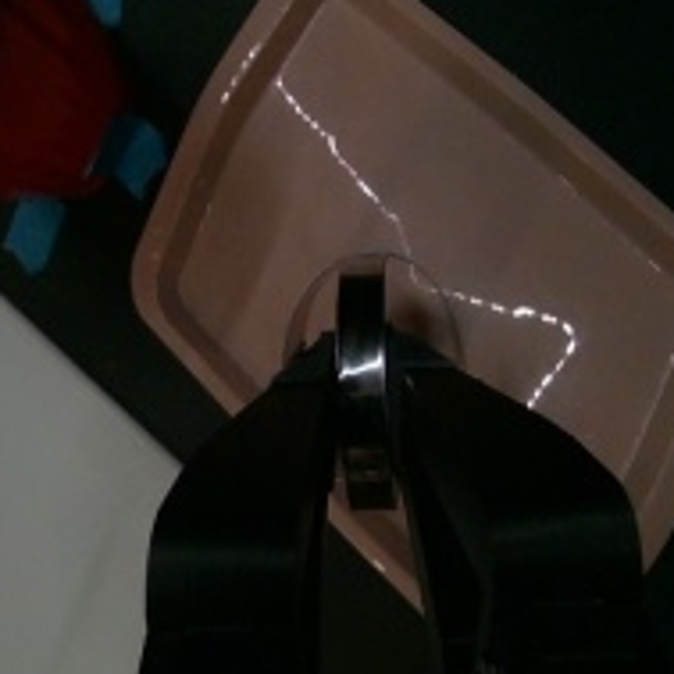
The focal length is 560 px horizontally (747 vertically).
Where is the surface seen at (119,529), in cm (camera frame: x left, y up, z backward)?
(9.4, -6.2, -24.5)

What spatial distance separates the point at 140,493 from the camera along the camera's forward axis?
244mm

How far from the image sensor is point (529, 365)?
216 mm

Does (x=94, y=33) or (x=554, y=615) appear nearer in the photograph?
(x=554, y=615)

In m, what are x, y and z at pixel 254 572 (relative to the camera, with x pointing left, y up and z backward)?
(0.010, -0.022, -0.071)

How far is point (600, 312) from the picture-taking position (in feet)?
0.69

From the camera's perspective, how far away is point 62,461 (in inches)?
9.86

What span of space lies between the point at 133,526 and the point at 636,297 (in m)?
0.21

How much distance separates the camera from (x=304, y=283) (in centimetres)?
23.2

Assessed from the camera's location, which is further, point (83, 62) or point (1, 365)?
point (1, 365)

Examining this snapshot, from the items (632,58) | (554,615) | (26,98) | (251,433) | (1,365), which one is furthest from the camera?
(1,365)

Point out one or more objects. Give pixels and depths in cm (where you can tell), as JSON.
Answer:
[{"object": "pink plate", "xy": [443, 254], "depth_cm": 22.2}, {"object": "cookie cutter", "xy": [369, 404]}]

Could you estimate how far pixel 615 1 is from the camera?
0.698 feet

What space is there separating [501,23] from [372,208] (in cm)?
7.6

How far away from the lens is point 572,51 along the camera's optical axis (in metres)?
0.21

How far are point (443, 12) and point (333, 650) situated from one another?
0.653 feet

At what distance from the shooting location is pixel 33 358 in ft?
0.83

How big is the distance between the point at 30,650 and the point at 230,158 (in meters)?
0.19
